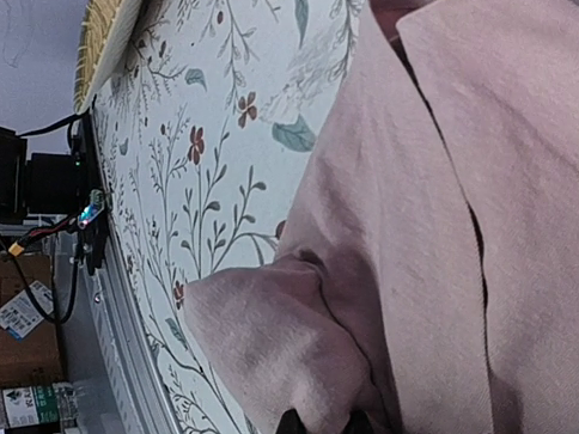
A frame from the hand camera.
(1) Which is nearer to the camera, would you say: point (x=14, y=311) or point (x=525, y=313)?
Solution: Of point (x=14, y=311) and point (x=525, y=313), nearest the camera position is point (x=525, y=313).
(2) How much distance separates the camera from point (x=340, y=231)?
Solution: Along the camera's viewing axis, point (x=340, y=231) is 4.1 in out.
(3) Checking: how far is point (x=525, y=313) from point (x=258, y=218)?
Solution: The distance of point (x=525, y=313) from point (x=258, y=218) is about 4.0 in.
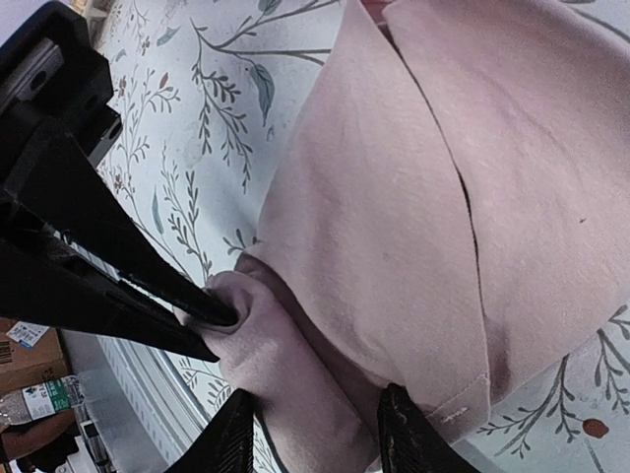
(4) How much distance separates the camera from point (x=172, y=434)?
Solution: Along the camera's viewing axis, point (x=172, y=434) is 8.2 in out.
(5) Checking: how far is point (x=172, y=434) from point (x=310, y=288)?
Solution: The distance of point (x=172, y=434) from point (x=310, y=288) is about 8.0 in.
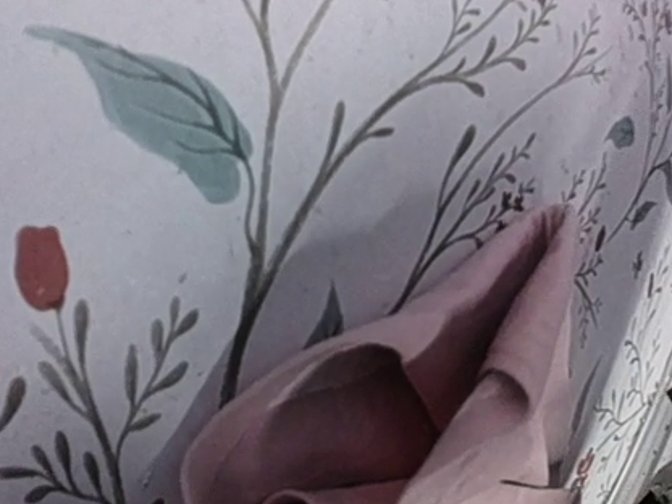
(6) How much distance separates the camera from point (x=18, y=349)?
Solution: Along the camera's viewing axis, point (x=18, y=349) is 2.1 in out.
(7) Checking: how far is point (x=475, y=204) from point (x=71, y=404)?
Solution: The distance of point (x=475, y=204) from point (x=71, y=404) is about 3.2 in.
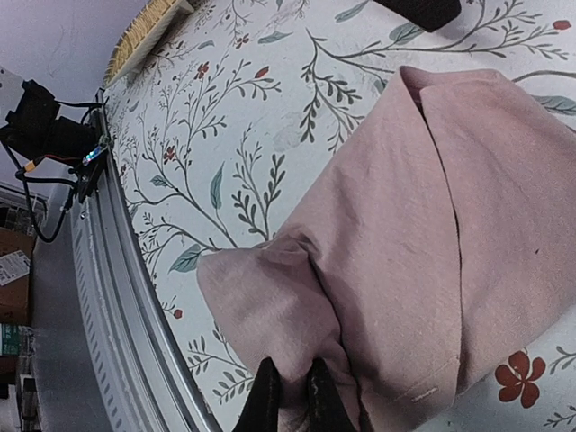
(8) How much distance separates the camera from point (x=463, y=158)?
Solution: Along the camera's viewing axis, point (x=463, y=158) is 3.3 in out.
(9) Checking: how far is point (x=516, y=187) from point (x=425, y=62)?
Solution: The distance of point (x=516, y=187) from point (x=425, y=62) is about 2.8 in.
